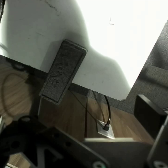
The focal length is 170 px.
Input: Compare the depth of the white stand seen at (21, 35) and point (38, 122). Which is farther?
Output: The white stand seen at (21, 35) is the more distant one.
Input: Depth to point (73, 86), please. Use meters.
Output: Approximately 1.299 m.
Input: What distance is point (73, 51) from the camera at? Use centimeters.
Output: Somewhere near 31.4 cm.
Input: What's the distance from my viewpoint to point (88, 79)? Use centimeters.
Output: Depth: 35.5 cm.
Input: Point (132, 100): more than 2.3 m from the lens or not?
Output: No
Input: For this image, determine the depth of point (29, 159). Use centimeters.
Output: It's 10.5 cm away.
